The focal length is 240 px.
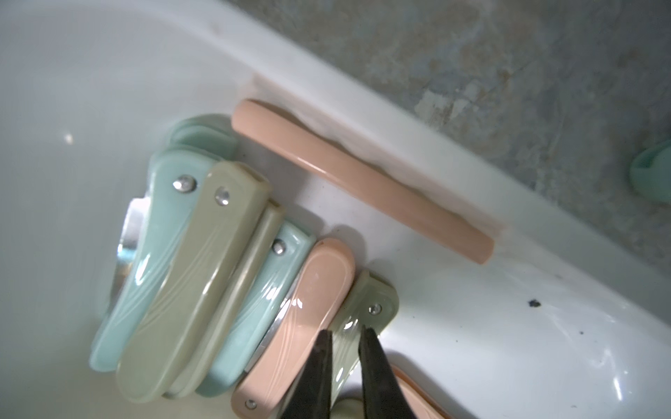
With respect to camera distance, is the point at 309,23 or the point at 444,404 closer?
the point at 309,23

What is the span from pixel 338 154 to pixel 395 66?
0.04m

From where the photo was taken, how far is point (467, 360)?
11.6 cm

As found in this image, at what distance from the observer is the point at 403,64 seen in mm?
93

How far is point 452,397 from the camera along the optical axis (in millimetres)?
121

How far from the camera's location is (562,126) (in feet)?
0.31

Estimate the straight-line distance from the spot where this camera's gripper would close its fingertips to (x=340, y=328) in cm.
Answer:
1.2

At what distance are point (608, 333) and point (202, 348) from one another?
183mm

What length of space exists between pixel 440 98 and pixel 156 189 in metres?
0.11

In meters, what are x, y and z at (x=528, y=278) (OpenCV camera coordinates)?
(0.085, 0.030, 0.107)

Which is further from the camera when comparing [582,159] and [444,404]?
[444,404]

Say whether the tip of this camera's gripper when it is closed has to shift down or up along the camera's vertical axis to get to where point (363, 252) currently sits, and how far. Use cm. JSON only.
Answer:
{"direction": "up", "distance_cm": 3.1}

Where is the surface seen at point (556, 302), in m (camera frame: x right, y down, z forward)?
(0.097, 0.040, 0.106)

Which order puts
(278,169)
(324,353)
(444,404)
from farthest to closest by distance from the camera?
1. (444,404)
2. (278,169)
3. (324,353)

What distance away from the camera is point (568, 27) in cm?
8.8

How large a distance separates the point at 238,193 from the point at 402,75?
7.6cm

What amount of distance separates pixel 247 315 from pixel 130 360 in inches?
1.85

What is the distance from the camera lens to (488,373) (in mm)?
116

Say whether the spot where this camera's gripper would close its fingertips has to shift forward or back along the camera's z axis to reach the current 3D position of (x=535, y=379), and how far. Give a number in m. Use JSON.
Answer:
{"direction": "forward", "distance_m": 0.019}

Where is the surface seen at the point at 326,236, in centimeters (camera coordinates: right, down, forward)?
(-0.6, 1.2, 10.7)

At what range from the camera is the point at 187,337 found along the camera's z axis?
0.09 m

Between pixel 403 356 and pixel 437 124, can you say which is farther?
pixel 403 356

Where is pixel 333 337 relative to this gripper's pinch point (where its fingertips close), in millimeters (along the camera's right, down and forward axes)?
(-4, 5, 13)

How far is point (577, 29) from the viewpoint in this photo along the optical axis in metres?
0.09

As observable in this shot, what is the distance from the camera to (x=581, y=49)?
0.294ft

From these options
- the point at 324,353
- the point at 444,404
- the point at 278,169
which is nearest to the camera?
the point at 324,353

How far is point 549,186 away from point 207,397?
18.1cm
